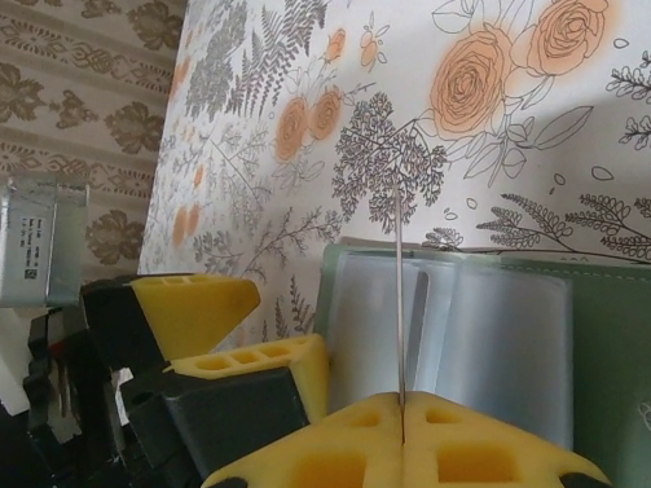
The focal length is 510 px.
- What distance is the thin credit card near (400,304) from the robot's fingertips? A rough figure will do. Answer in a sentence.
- The distance from the fingertips to the thin credit card near (400,304) is 0.07 metres.
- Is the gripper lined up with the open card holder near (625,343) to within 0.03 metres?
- no
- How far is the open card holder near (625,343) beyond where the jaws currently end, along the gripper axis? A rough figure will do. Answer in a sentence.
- Moving straight along its axis, the tool tip reaches the level of the open card holder near (625,343) after 0.03 metres.
